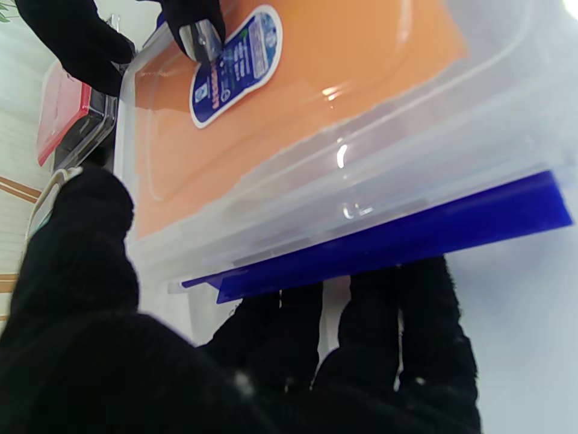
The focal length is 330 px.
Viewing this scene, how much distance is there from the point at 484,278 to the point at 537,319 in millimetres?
20

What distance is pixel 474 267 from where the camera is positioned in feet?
0.45

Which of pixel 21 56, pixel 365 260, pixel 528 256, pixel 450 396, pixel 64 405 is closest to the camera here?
pixel 64 405

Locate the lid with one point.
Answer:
(309, 120)

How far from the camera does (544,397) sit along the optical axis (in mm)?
118

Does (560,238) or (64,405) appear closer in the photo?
(64,405)

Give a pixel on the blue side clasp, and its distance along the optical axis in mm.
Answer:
(416, 235), 98 mm

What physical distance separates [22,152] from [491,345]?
70.1cm

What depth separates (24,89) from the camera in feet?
1.91

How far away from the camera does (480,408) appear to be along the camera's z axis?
0.13m

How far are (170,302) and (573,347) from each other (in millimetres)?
237

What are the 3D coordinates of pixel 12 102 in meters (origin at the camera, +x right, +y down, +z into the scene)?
(-0.508, -0.209, 0.553)

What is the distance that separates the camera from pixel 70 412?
41mm

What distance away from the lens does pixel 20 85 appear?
0.58 metres

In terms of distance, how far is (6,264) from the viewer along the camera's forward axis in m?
0.45

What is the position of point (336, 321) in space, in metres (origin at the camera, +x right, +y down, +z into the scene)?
(0.023, 0.053, 0.169)

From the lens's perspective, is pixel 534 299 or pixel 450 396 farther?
pixel 534 299

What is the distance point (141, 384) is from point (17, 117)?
0.72 meters

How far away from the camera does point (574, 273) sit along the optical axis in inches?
4.69
